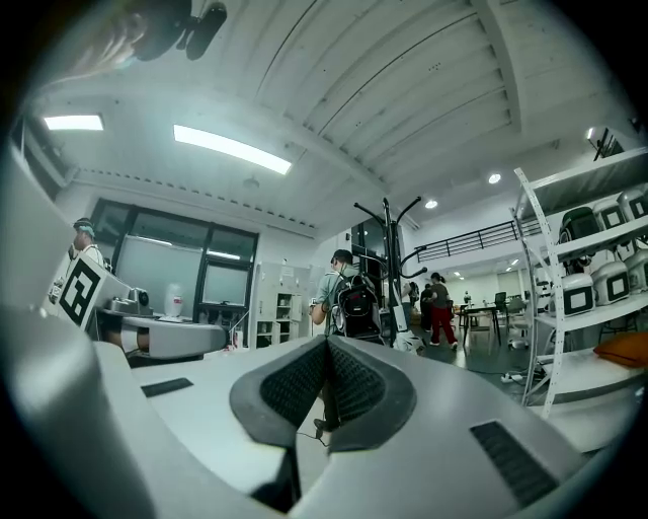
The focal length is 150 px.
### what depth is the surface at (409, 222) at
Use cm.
577.8 cm

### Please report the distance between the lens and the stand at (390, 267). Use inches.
23.8 in

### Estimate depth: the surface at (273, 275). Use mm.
2395 mm

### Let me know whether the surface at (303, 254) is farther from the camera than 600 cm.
no

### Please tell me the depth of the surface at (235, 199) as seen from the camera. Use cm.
239.4 cm

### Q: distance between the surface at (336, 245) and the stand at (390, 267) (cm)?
324.7 cm

